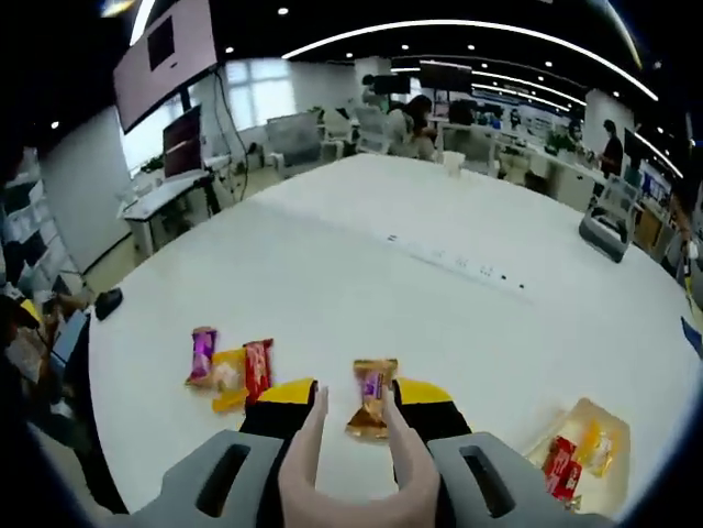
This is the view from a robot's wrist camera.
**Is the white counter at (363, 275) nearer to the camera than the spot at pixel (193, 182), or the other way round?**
The closer one is the white counter at (363, 275).

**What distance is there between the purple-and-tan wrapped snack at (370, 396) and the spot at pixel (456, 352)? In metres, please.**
My estimate is 0.108 m.

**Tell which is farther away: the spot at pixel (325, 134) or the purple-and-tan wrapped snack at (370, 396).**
The more distant is the spot at pixel (325, 134).

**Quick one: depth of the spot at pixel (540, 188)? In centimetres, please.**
The spot at pixel (540, 188) sits about 221.1 cm away.

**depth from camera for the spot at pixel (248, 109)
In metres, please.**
Roughly 3.532 m from the viewpoint.

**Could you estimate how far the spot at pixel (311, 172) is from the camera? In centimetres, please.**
About 77.6 cm from the camera.

